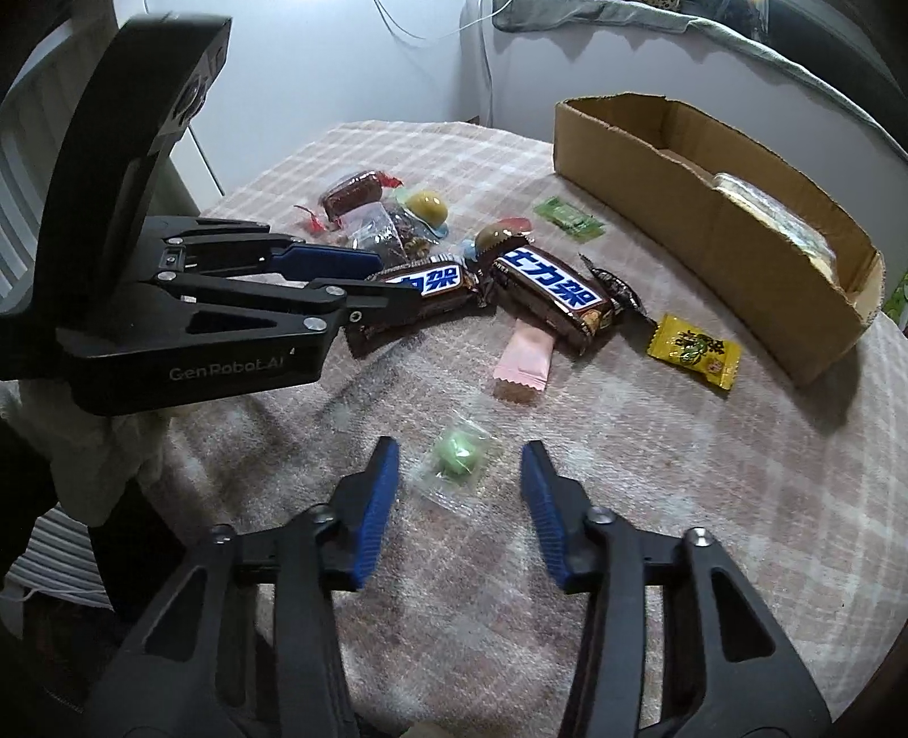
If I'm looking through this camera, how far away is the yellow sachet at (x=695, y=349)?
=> 14.0 centimetres
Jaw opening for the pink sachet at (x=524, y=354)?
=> 2.1 centimetres
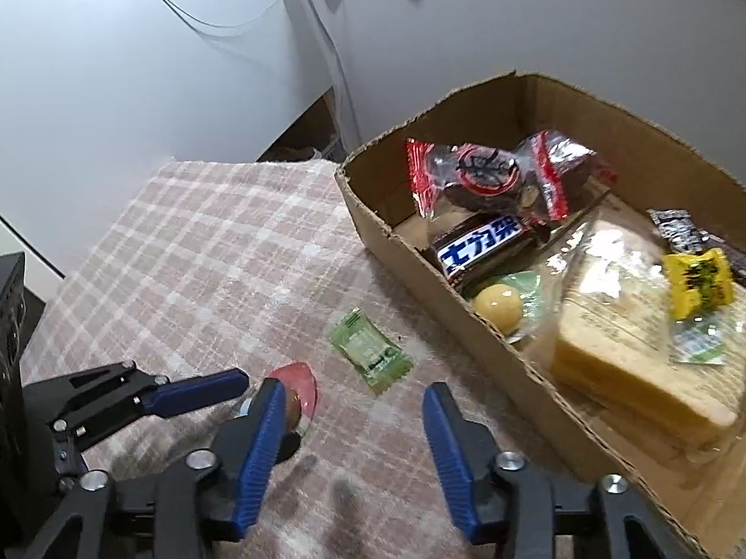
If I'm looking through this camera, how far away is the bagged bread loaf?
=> 11.5 centimetres
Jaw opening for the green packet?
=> 2.3 centimetres
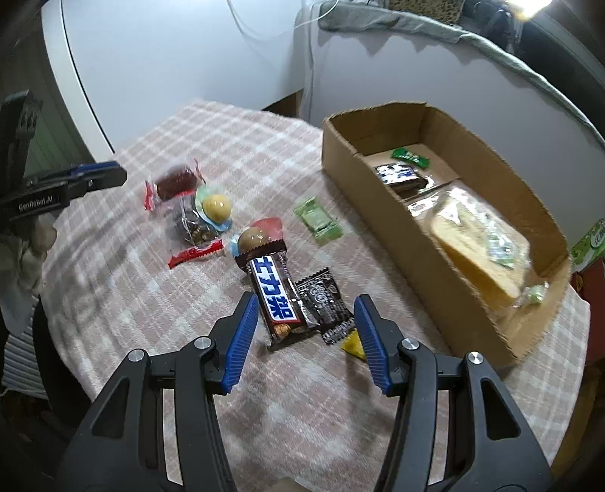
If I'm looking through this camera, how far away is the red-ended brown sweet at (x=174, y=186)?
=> 21.5 centimetres
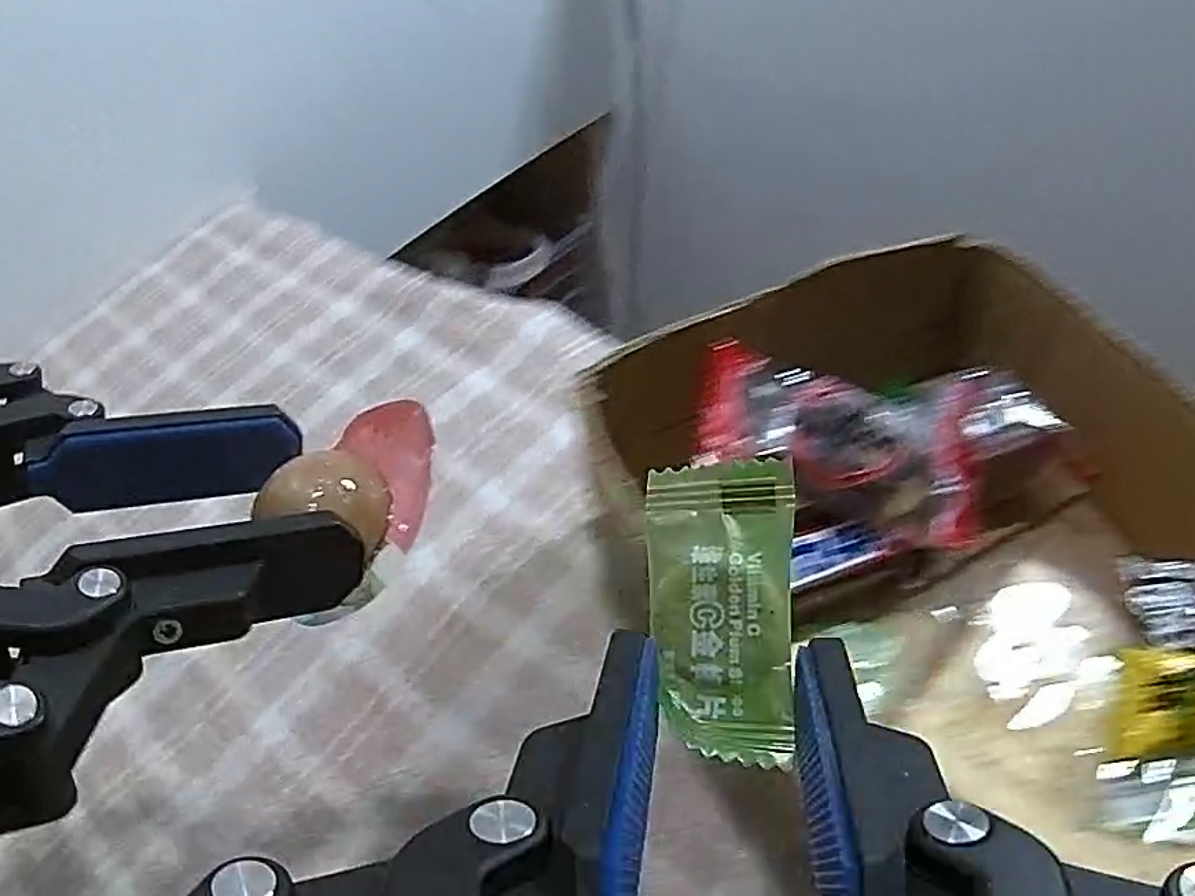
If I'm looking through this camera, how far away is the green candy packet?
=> 12.5 centimetres
